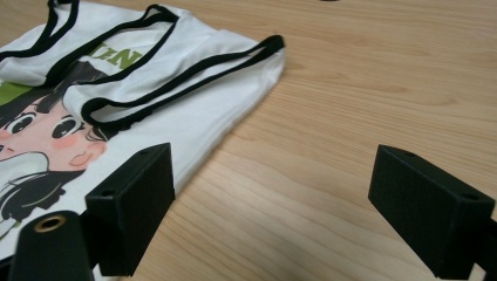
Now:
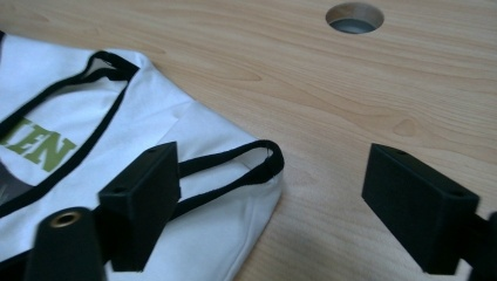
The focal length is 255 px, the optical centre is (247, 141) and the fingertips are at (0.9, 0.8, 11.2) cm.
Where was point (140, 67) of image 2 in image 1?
[181, 16]
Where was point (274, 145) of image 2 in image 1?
[278, 40]
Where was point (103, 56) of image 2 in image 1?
[157, 7]
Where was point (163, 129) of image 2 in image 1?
[203, 41]
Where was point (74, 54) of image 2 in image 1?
[132, 11]
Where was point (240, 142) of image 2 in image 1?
[254, 46]
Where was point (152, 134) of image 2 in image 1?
[196, 46]
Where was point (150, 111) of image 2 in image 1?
[193, 34]
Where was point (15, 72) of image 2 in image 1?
[89, 20]
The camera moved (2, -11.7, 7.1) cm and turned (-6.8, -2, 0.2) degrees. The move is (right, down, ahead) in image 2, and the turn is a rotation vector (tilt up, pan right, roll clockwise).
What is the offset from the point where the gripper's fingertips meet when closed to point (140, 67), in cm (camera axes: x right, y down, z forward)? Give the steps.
Same point in image 1: (181, 16)
Lens distortion: small
Without the rotation = (181, 16) rotated by (6.8, 2, -0.2) degrees = (186, -22)
Shift in y = -22 − 67 = -89 px
Pixels from centre = -22 − 141 = -163 px
Depth = (focal length × move down − pixels from centre × move ahead) / shift = (255 × (-11.7) − (-163) × 7.1) / (-89) = (-2983.5 − (-1157.3)) / (-89) = -1826.2 / (-89) = 20.5 cm
Right of the camera = (x − centre x) × depth / focal length = (140 − 247) × 20.5 / 255 = -8.6 cm
Down from the camera = (y − centre y) × depth / focal length = (67 − 141) × 20.5 / 255 = -5.9 cm
Offset = (right, down, depth) − fingertips = (-8.6, -5.9, 20.5) − (0.9, 0.8, 11.2) = (-9.5, -6.7, 9.3) cm
Between the fingers? no
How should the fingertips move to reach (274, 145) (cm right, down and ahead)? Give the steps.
Same point in image 1: (278, 40)
Lens distortion: small
Without the rotation = (278, 40) rotated by (6.8, 2, -0.2) degrees = (289, 2)
Shift in y = 2 − 145 = -143 px
Pixels from centre = 2 − 141 = -139 px
Depth = (focal length × move down − pixels from centre × move ahead) / shift = (255 × (-11.7) − (-139) × 7.1) / (-143) = (-2983.5 − (-986.9)) / (-143) = -1996.6 / (-143) = 14.0 cm
Right of the camera = (x − centre x) × depth / focal length = (274 − 247) × 14.0 / 255 = 1.5 cm
Down from the camera = (y − centre y) × depth / focal length = (145 − 141) × 14.0 / 255 = 0.2 cm
Offset = (right, down, depth) − fingertips = (1.5, 0.2, 14.0) − (0.9, 0.8, 11.2) = (0.6, -0.6, 2.8) cm
Between the fingers? no
